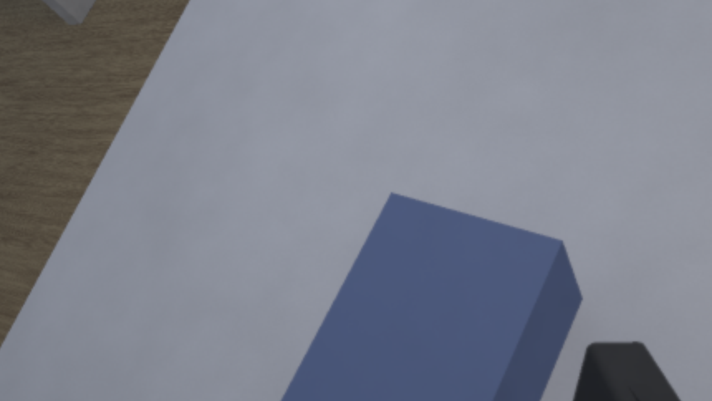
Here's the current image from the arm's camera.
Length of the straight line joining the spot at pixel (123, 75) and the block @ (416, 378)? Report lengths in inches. 67.9
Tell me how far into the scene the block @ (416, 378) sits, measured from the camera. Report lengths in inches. 5.0
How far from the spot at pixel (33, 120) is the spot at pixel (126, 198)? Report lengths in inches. 68.6
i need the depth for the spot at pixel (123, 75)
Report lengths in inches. 66.2
